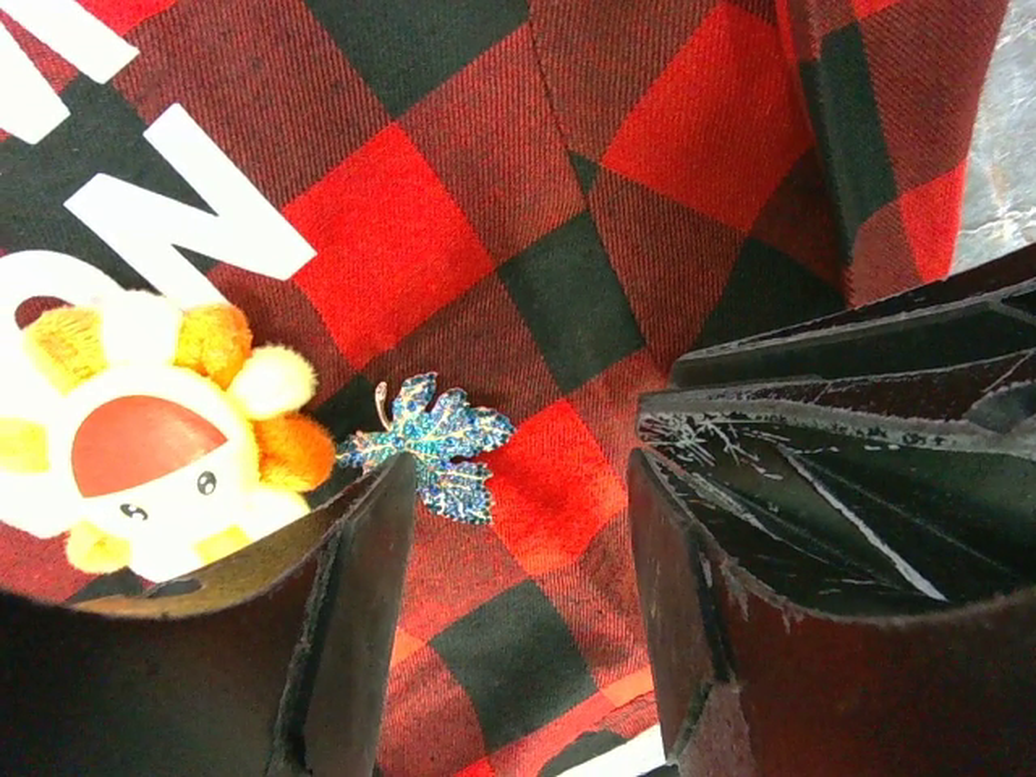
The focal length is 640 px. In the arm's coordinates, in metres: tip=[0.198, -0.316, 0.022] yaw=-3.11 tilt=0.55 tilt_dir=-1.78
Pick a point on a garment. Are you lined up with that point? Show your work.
Garment: pixel (544, 195)
Where the gripper would land: (516, 457)
Error right in the picture ≈ 0.006 m
Error up in the picture ≈ 0.062 m
Picture right, in the arm's axes = (cos(yaw), sin(yaw)) = (cos(-3.11), sin(-3.11)) = (-1.000, -0.032)
Picture up, in the arm's axes = (-sin(yaw), cos(yaw)) = (0.032, -1.000)
Move = error right · picture right + error up · picture up = 0.006 · (-1.000, -0.032) + 0.062 · (0.032, -1.000) = (-0.004, -0.062) m
Goal = tip + move = (0.198, -0.316) + (-0.004, -0.062) = (0.194, -0.378) m
Distance to move = √((-0.004)² + (-0.062)²) = 0.062 m
Lined up (within 0.02 m)? 0.062 ≥ 0.02, so no
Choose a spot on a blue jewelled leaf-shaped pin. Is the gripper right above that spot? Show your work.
Blue jewelled leaf-shaped pin: pixel (447, 433)
Where the gripper would land: (516, 457)
Error right in the picture ≈ -0.017 m
Error up in the picture ≈ 0.009 m
Picture right, in the arm's axes = (cos(yaw), sin(yaw)) = (cos(-3.11), sin(-3.11)) = (-1.000, -0.032)
Picture up, in the arm's axes = (-sin(yaw), cos(yaw)) = (0.032, -1.000)
Move = error right · picture right + error up · picture up = -0.017 · (-1.000, -0.032) + 0.009 · (0.032, -1.000) = (0.017, -0.008) m
Goal = tip + move = (0.198, -0.316) + (0.017, -0.008) = (0.215, -0.324) m
Distance to move = √(0.017² + (-0.008)²) = 0.019 m
Lined up (within 0.02 m)? 0.019 < 0.02, so yes
